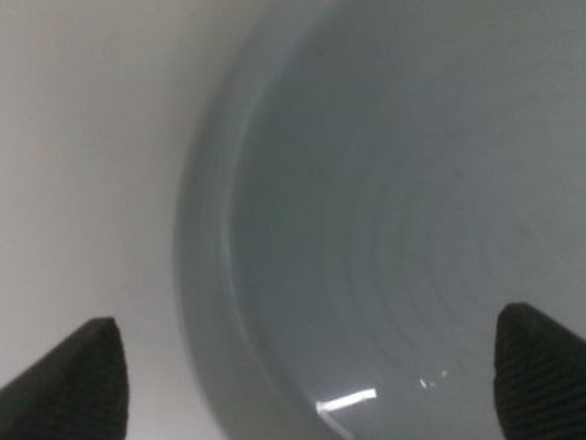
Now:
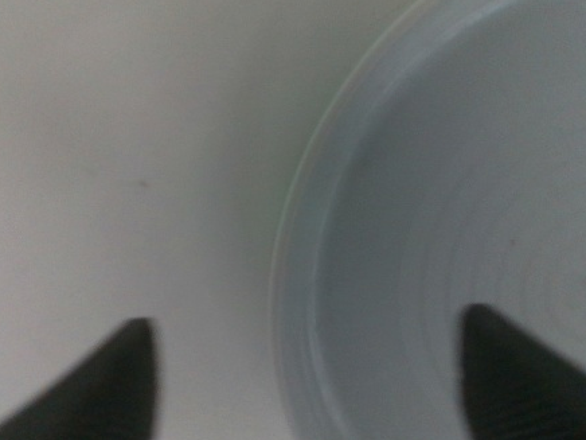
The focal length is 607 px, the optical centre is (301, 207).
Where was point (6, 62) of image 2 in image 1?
out of view
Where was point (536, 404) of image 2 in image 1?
on the gripper
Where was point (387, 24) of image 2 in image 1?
out of view
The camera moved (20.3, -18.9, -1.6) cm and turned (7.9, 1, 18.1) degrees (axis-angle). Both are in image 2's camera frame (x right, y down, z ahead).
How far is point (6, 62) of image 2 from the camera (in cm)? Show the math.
Match in image 1: out of view, so can't triangulate
Estimated depth ~ 14.8 cm
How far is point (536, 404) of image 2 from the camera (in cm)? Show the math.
Match in image 1: it moves with the camera, so can't triangulate
Estimated depth ~ 8.7 cm
